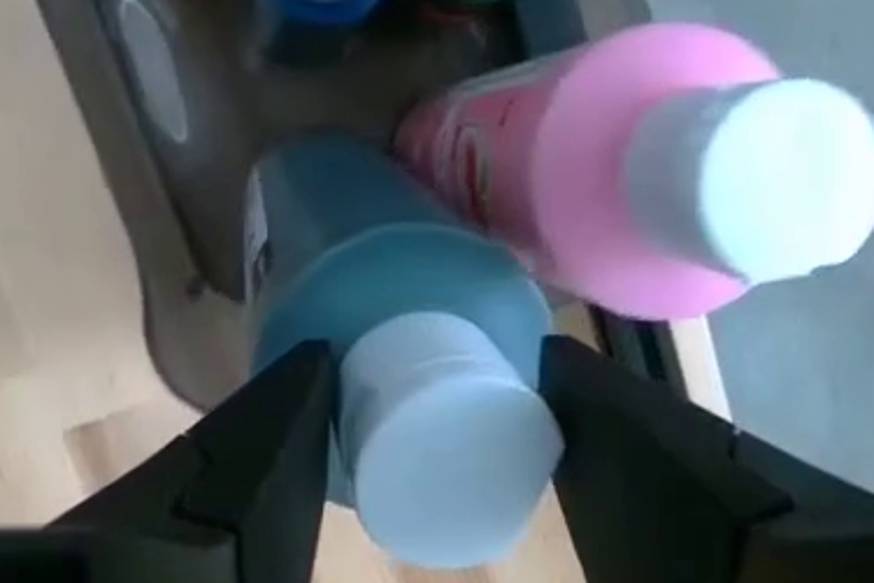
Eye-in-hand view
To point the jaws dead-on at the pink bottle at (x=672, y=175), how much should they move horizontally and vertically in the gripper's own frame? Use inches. Move the gripper 1.2 in to the right and 1.1 in up.
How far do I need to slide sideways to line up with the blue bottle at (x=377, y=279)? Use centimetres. Roughly 1.0 cm to the left.
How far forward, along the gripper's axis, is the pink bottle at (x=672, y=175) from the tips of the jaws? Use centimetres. 0.5 cm along the approach axis.
